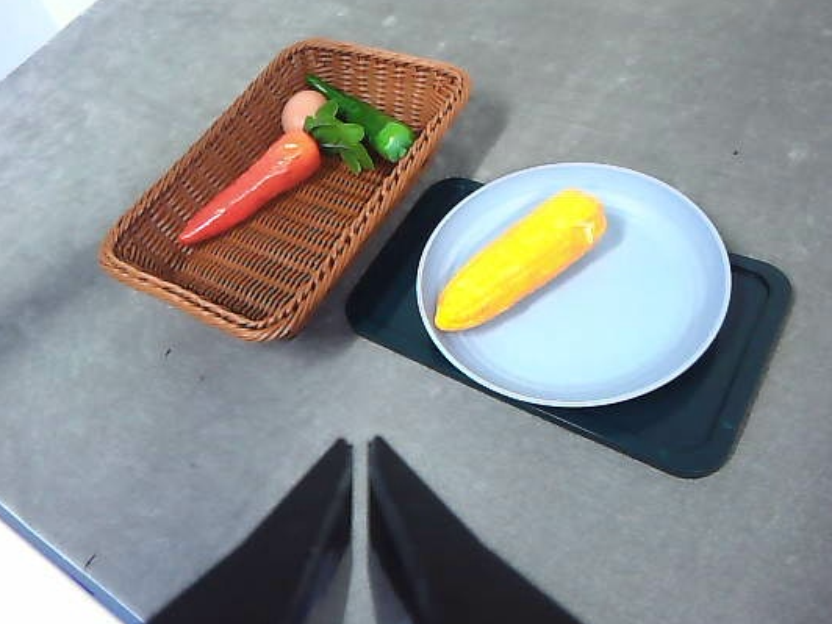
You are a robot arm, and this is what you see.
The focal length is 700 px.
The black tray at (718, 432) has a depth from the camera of 15.9 inches.
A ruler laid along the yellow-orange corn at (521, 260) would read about 5.4 inches.
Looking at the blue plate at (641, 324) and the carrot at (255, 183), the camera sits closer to the blue plate.
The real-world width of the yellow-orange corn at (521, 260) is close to 1.7 inches.
